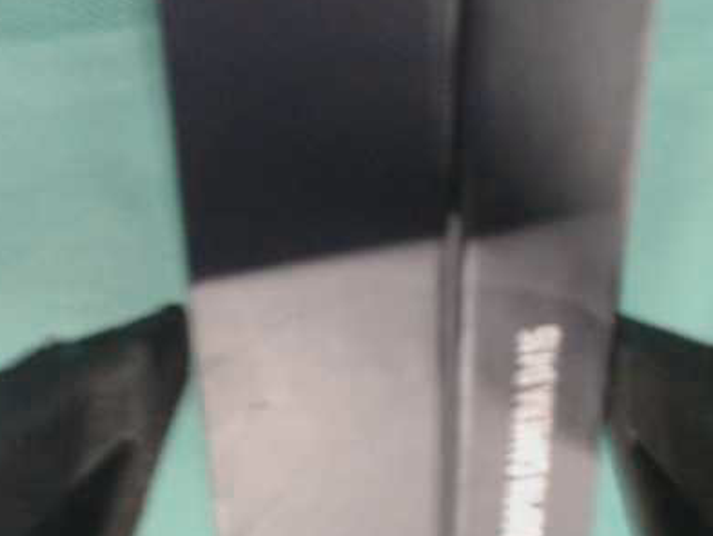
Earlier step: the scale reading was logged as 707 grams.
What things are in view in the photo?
A dark box-like object, two gripper fingers, a green surface
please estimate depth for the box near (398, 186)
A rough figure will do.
12cm.
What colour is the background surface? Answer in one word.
Green
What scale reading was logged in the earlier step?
The scale reading was logged as 707 grams.
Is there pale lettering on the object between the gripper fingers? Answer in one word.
Yes
